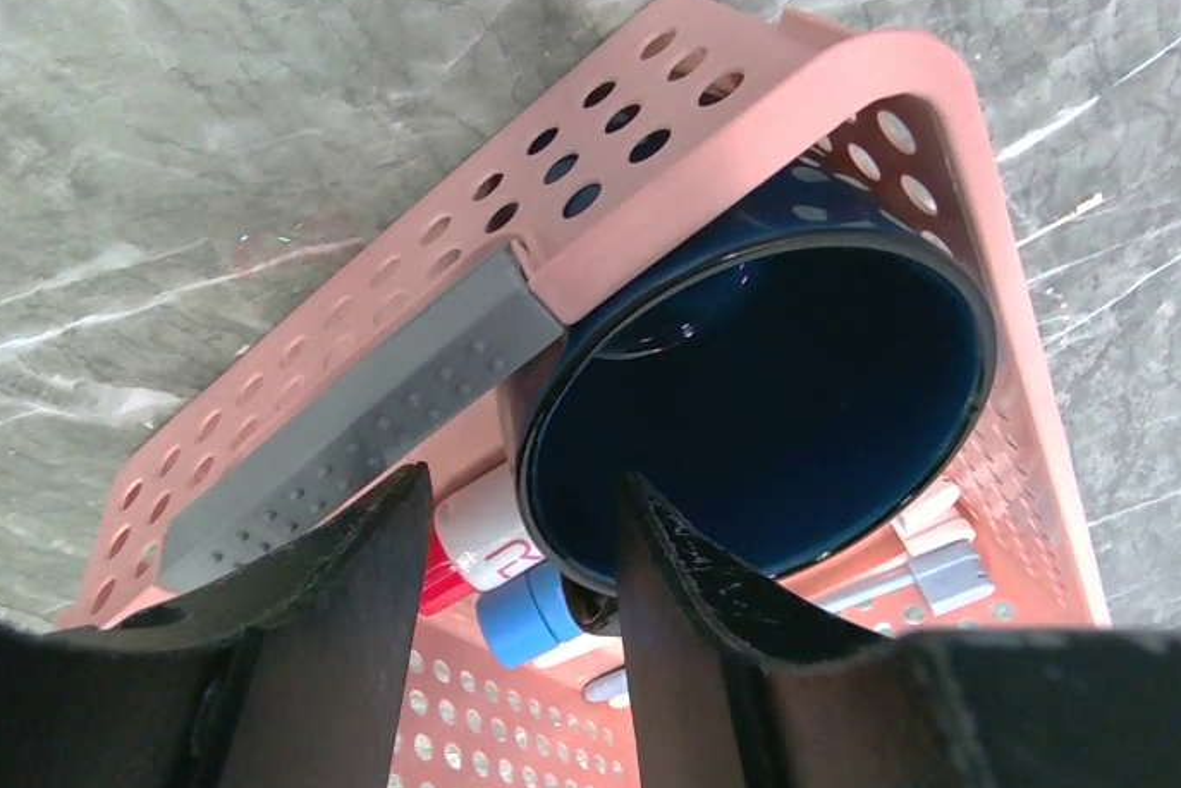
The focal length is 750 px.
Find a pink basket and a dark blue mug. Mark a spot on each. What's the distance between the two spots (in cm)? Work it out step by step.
Pink basket: pixel (762, 92), depth ≈ 9.8 cm
Dark blue mug: pixel (772, 379), depth ≈ 18.0 cm
Offset across the image ≈ 4.5 cm
Depth offset = 18.0 - 9.8 = 8.2 cm
Distance = √(offset across the image² + depth offset²) = √(4.5² + 8.2²) = 9.4 cm
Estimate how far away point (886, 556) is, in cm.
32.6
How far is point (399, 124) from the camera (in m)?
0.167
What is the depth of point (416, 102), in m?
0.165
